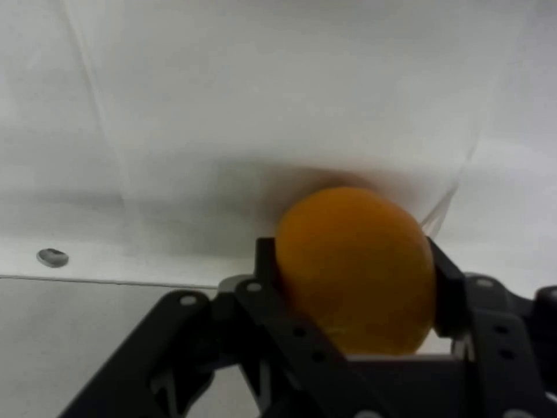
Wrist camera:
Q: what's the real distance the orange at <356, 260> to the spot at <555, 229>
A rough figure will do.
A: 11 cm
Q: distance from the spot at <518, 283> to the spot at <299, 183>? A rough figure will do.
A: 14 cm
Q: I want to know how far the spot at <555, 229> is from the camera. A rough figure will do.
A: 19 cm
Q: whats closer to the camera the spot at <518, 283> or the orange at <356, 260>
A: The orange at <356, 260>
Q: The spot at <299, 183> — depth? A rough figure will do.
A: 16 cm
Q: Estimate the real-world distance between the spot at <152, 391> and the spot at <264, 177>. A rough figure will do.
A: 9 cm
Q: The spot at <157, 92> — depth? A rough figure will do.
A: 13 cm
